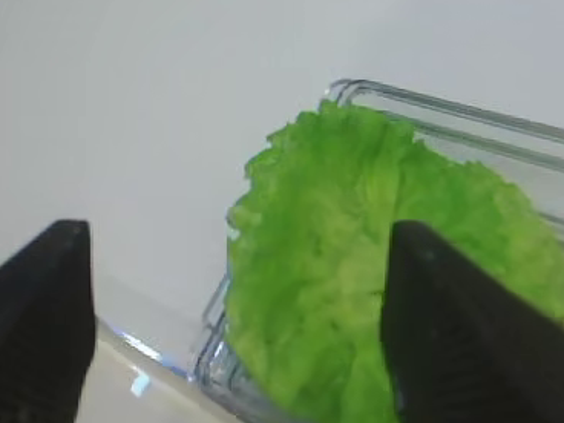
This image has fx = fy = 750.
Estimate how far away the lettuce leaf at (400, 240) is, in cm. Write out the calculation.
Physical span ≈ 12.3 cm
Endpoints: (252, 375), (483, 166)
Apparent span = √((483 - 252)² + (375 - 166)²) = 312 px
Distance = focal length · physical span / apparent span = 750 · 12.3 / 312 = 29.6 cm
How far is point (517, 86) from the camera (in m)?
0.349
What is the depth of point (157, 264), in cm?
39.8
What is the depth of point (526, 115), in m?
0.339
